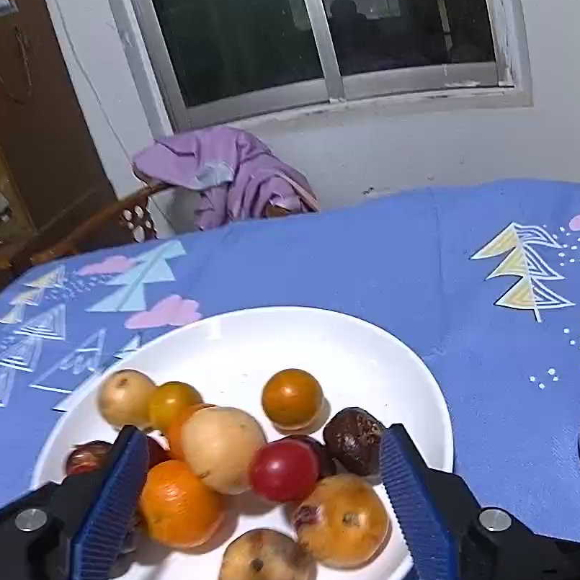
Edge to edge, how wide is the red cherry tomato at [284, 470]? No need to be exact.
About 3 cm.
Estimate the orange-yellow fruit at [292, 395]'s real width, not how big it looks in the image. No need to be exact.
About 4 cm.
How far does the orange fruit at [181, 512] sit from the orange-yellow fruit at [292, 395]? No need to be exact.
About 9 cm.
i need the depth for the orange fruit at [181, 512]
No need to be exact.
About 20 cm.
